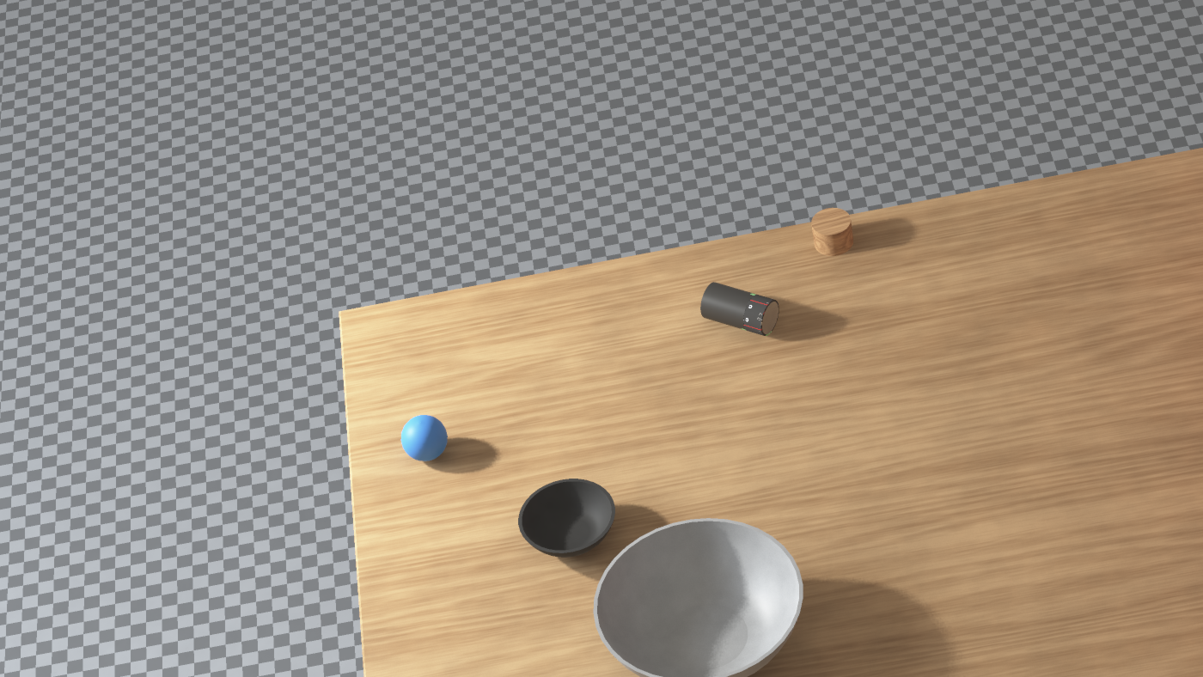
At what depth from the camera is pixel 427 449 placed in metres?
2.580

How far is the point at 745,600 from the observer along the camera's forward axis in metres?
2.434

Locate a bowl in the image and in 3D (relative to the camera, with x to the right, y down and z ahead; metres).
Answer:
[699,600], at (0.079, 0.212, 2.444)

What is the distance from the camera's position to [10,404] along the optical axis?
155.62 inches

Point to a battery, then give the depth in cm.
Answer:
[739, 308], 263.5 cm

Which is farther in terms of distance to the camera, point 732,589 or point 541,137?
point 541,137

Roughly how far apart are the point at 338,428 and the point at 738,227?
23.32 inches

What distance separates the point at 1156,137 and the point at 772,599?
5.673ft

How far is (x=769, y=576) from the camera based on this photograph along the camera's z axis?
2.423m

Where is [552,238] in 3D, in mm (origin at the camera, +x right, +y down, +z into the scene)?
(-64, -133, 4015)

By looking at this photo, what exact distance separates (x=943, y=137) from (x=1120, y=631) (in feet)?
5.730

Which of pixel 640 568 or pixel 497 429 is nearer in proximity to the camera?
pixel 640 568

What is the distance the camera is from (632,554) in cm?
243.5

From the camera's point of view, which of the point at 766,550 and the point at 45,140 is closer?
the point at 766,550

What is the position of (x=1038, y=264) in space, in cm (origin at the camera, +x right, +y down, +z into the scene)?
(38.4, -6.5, 265.8)

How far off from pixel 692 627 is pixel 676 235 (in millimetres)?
1599

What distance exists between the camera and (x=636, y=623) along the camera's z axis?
2426 millimetres

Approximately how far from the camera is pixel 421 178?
414.0 centimetres

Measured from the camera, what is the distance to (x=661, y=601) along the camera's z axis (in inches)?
96.19
